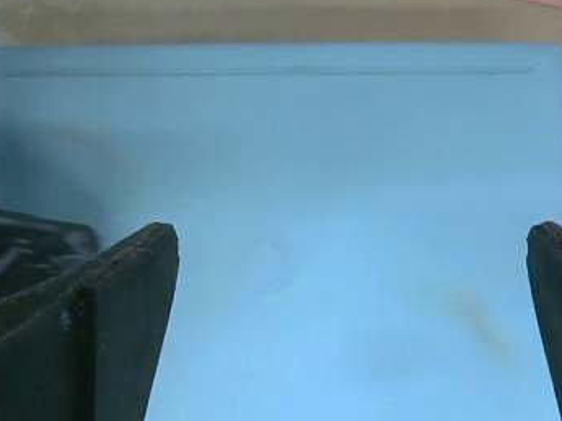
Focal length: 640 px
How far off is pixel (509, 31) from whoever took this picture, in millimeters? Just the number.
350
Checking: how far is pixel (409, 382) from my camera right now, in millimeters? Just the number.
269
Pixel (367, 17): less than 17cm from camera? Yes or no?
No.
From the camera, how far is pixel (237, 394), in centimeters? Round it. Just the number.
28
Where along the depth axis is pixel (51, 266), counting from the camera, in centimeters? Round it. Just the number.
25
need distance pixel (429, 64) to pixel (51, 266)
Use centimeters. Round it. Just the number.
17
